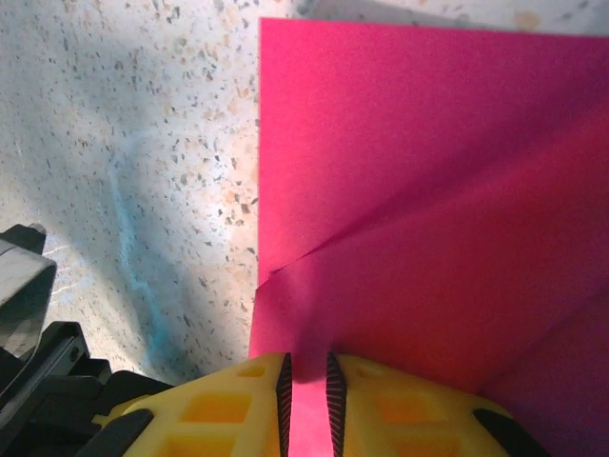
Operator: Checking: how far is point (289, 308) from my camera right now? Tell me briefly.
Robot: The camera is separated from point (289, 308) by 9.1 centimeters.
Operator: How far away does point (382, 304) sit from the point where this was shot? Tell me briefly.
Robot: The range from the camera to point (382, 304) is 7.3 centimeters.
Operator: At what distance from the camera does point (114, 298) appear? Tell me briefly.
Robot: The depth of point (114, 298) is 19.7 centimeters.
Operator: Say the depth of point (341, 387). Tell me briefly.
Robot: The depth of point (341, 387) is 7.3 centimeters.
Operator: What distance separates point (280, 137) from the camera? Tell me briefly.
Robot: From the viewpoint of this photo, point (280, 137) is 7.8 centimeters away.
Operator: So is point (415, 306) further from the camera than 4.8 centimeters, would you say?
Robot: yep
